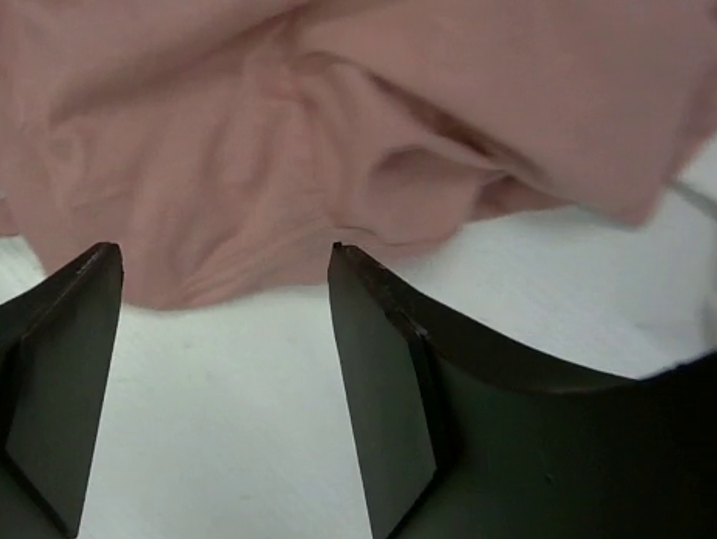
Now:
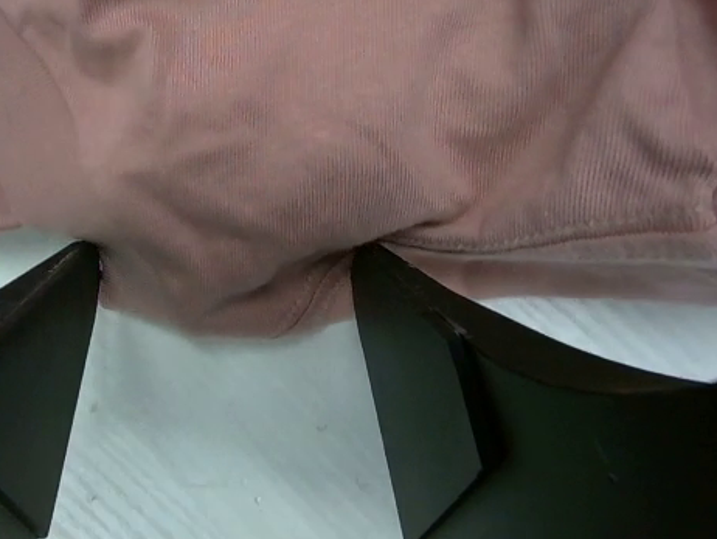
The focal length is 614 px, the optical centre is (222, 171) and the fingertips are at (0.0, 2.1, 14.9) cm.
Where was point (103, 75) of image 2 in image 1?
[63, 156]
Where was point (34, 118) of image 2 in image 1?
[33, 176]
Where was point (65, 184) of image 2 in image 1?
[49, 209]
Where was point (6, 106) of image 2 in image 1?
[15, 171]
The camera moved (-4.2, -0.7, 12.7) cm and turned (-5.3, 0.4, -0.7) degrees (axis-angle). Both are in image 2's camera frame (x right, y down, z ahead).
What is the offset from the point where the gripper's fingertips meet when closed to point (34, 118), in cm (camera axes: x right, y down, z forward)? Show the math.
In image 1: (33, 176)
Lens distortion: small
With the camera's turn undone = (33, 176) rotated by (5.3, -0.4, 0.7) degrees = (28, 117)
Parallax in x = 28 - 34 = -6 px, too small to triangulate
Depth by eye ≈ 13.7 cm
Right of the camera = (x - centre x) · depth / focal length = (34 - 222) · 13.7 / 614 = -4.2 cm
Down from the camera = (y - centre y) · depth / focal length = (118 - 171) · 13.7 / 614 = -1.2 cm
From the fingertips = (right, down, depth) - fingertips = (-4.2, -1.2, 13.7) - (0.0, 2.1, 14.9) = (-4.2, -3.3, -1.2) cm
If I closed now, would that point be between the fingertips? no
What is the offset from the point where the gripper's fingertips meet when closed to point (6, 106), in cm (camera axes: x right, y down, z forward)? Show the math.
In image 1: (15, 171)
Lens distortion: small
With the camera's turn undone = (15, 171) rotated by (5.3, -0.4, 0.7) degrees = (10, 111)
Parallax in y = 111 - 106 = 5 px, too small to triangulate
Depth by eye ≈ 13.8 cm
Right of the camera = (x - centre x) · depth / focal length = (6 - 222) · 13.8 / 614 = -4.9 cm
Down from the camera = (y - centre y) · depth / focal length = (106 - 171) · 13.8 / 614 = -1.5 cm
From the fingertips = (right, down, depth) - fingertips = (-4.9, -1.5, 13.8) - (0.0, 2.1, 14.9) = (-4.9, -3.6, -1.1) cm
If I closed now, would that point be between the fingertips? no
